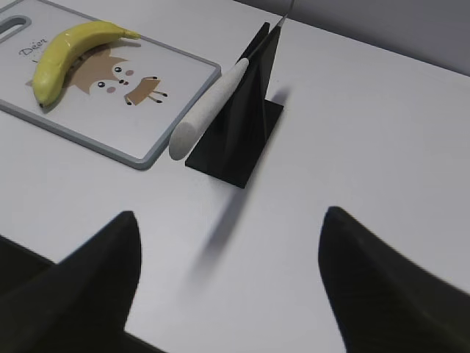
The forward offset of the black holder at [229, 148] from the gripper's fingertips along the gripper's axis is 0.270 metres.
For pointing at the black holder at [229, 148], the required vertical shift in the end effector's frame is down.
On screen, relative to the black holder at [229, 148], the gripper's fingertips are lower.
